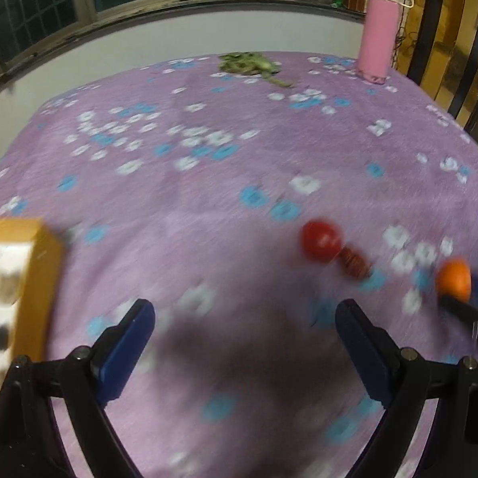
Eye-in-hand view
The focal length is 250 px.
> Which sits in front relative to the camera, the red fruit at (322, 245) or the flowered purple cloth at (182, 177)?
Looks like the red fruit.
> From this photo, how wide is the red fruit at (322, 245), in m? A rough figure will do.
About 0.03 m, judging by the image.
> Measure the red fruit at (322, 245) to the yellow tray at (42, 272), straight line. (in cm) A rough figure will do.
roughly 22 cm
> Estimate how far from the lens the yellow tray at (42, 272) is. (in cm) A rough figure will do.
I'd say 15 cm.
